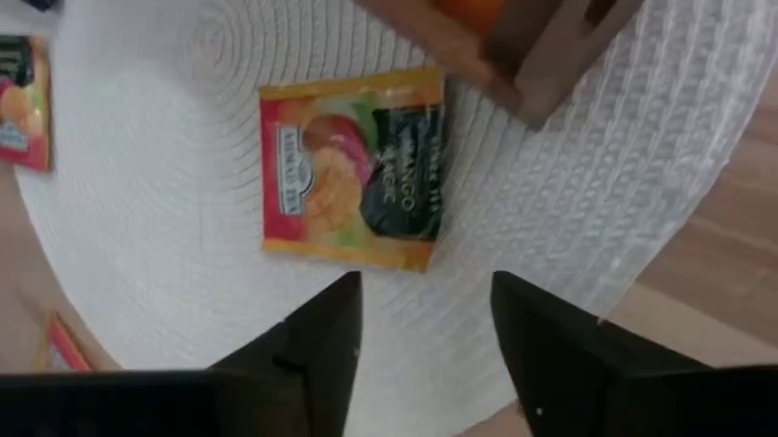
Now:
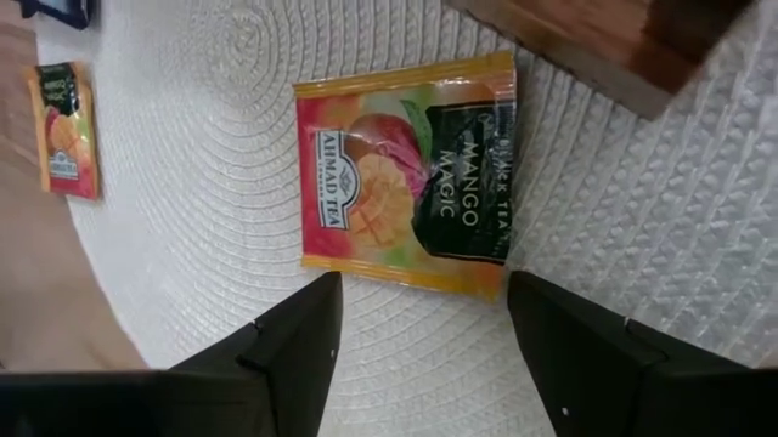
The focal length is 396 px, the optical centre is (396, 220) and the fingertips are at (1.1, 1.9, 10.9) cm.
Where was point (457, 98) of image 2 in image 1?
[396, 103]
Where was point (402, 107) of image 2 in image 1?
[352, 109]
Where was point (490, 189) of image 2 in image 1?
[424, 179]
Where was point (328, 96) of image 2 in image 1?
[289, 98]
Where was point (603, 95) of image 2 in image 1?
[502, 108]
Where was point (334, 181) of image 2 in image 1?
[293, 173]
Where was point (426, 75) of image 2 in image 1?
[370, 84]
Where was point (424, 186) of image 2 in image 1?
[370, 176]
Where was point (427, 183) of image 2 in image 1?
[372, 174]
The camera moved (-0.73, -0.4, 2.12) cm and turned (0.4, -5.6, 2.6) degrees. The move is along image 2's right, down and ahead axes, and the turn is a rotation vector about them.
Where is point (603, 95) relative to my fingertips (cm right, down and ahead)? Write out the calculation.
In image 1: (502, 108)
Lens distortion: small
Corrected for the turn = (502, 108) rotated by (-0.4, 5.6, -2.6) degrees = (539, 102)
Parallax in x = 539 − 603 = -64 px
Pixels from centre = 539 − 396 = 143 px
Depth = (focal length × move right − pixels from centre × move ahead) / parallax = (396 × (-0.73) − 143 × 2.12) / (-64) = (-289.08 − 303.16) / (-64) = -592.24 / (-64) = 9.3 cm
Right of the camera = (x − centre x) × depth / focal length = (603 − 396) × 9.3 / 396 = 4.9 cm
Down from the camera = (y − centre y) × depth / focal length = (95 − 220) × 9.3 / 396 = -2.9 cm
Offset = (right, down, depth) − fingertips = (4.9, -2.9, 9.3) − (1.1, 1.9, 10.9) = (3.8, -4.8, -1.6) cm
Between the fingers? no
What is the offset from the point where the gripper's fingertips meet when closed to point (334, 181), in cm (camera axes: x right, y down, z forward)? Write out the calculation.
In image 1: (293, 173)
Lens distortion: small
Corrected for the turn = (293, 173) rotated by (-0.4, 5.6, -2.6) degrees = (332, 180)
Parallax in x = 332 − 334 = -2 px, too small to triangulate
Depth ≈ 12.8 cm
Right of the camera = (x − centre x) × depth / focal length = (334 − 396) × 12.8 / 396 = -2.0 cm
Down from the camera = (y − centre y) × depth / focal length = (181 − 220) × 12.8 / 396 = -1.3 cm
Offset = (right, down, depth) − fingertips = (-2.0, -1.3, 12.8) − (1.1, 1.9, 10.9) = (-3.1, -3.2, 1.9) cm
Between the fingers? no
